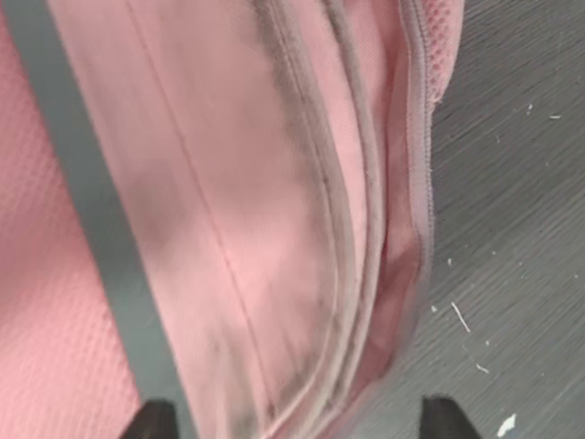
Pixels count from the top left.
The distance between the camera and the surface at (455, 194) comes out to 29.0 centimetres.
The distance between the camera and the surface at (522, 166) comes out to 30.6 centimetres.
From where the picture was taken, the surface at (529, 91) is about 30.5 centimetres away.
